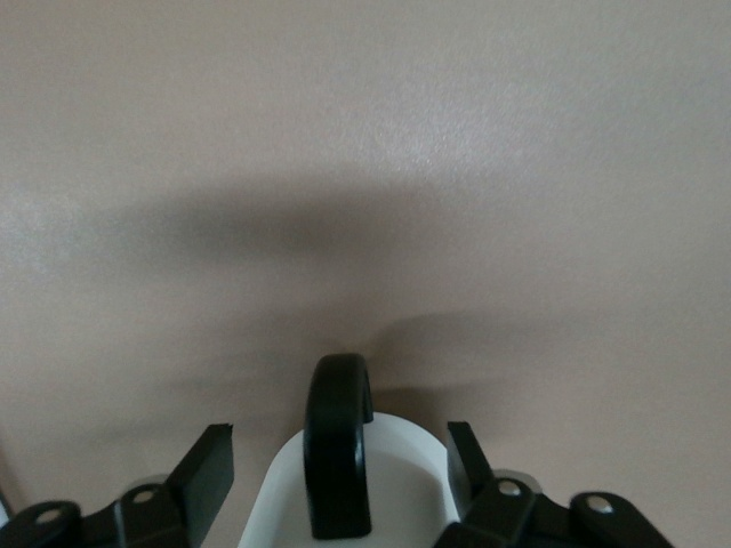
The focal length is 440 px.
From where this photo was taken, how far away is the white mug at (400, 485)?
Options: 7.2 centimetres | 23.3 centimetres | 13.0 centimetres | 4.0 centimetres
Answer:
13.0 centimetres
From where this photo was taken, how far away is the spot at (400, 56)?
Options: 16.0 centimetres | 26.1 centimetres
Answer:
16.0 centimetres
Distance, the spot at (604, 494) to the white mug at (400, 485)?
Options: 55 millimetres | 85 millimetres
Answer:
55 millimetres
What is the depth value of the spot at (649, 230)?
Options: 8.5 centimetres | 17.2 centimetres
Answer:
17.2 centimetres
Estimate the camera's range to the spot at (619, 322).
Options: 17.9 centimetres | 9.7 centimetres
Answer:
17.9 centimetres
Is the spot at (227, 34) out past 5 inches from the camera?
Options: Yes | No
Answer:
Yes
